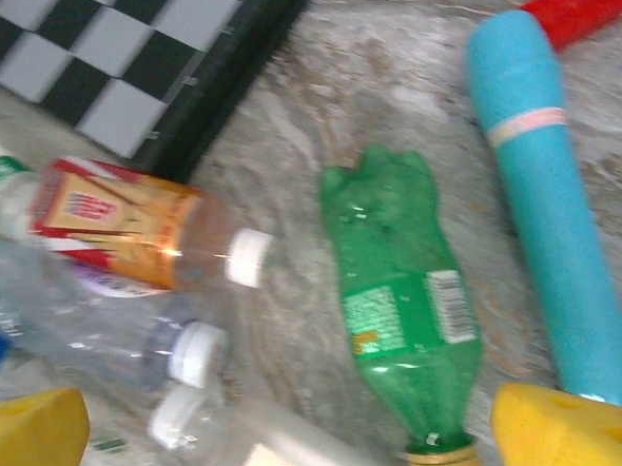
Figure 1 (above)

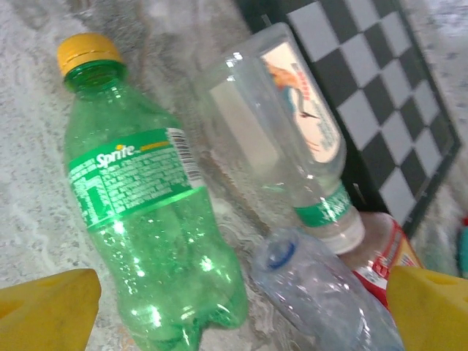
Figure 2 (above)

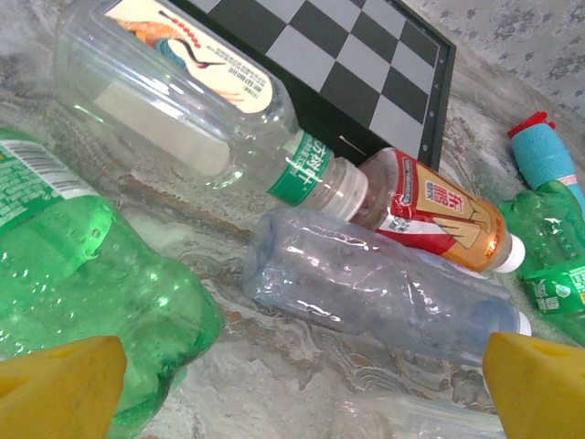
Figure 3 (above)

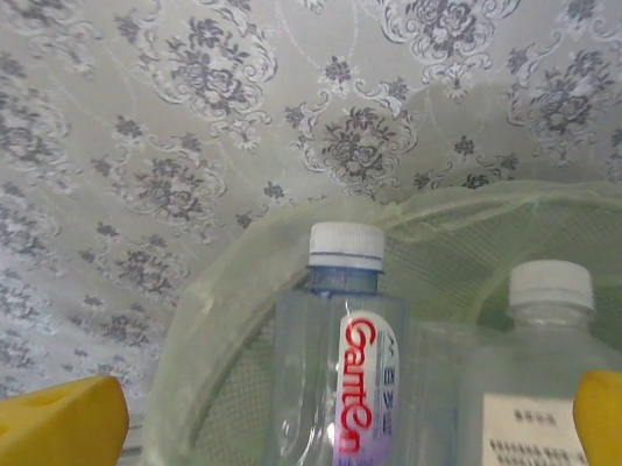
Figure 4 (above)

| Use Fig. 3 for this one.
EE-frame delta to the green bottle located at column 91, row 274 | 0.065 metres to the left, 0.009 metres up, 0.023 metres forward. |
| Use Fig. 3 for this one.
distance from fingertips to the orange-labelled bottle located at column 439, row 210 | 0.144 metres. |
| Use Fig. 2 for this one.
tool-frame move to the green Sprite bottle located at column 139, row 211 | 0.042 metres to the left, 0.007 metres up, 0.031 metres forward. |
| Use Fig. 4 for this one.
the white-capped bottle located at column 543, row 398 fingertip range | 0.083 metres. |
